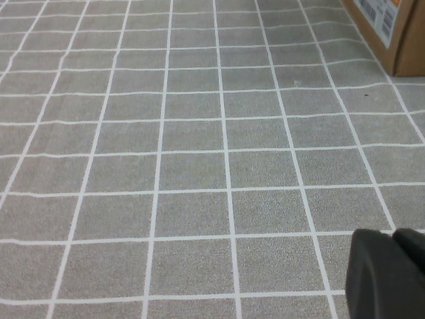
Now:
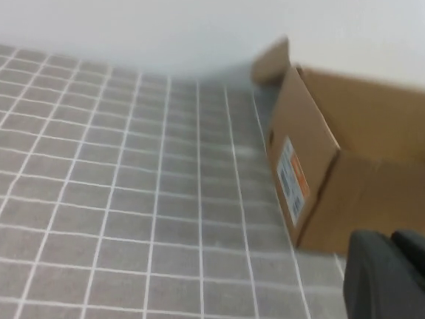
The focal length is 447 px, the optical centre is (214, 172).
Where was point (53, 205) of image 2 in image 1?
[109, 71]
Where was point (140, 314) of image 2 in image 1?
[222, 154]
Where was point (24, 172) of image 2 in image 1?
[72, 47]
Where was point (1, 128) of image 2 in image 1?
[42, 14]
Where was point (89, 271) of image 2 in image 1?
[158, 123]
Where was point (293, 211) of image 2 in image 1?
[384, 31]
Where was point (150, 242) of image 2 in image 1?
[219, 91]
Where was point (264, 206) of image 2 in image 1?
[344, 43]
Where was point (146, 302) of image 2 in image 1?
[226, 143]
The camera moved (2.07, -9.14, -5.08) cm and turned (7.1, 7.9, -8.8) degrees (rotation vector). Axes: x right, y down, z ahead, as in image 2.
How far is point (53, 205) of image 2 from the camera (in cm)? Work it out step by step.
Match in image 1: (109, 71)
Lens distortion: small
Without the rotation = (109, 71) rotated by (-7.1, -7.9, 8.8) degrees = (58, 105)
Shift in y = 105 − 205 = -100 px
Pixels from centre = 105 − 172 = -67 px
Depth = (focal length × move down − pixels from centre × move ahead) ÷ shift = (447 × (-9.14) − (-67) × (-5.08)) ÷ (-100) = (-4085.58 − 340.36) ÷ (-100) = -4425.94 ÷ (-100) = 44.3 cm
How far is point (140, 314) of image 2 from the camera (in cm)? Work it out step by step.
Match in image 1: (222, 154)
Lens distortion: small
Without the rotation = (222, 154) rotated by (-7.1, -7.9, 8.8) degrees = (159, 206)
Shift in y = 206 − 314 = -108 px
Pixels from centre = 206 − 172 = 34 px
Depth = (focal length × move down − pixels from centre × move ahead) ÷ shift = (447 × (-9.14) − 34 × (-5.08)) ÷ (-108) = (-4085.58 − (-172.72)) ÷ (-108) = -3912.86 ÷ (-108) = 36.2 cm
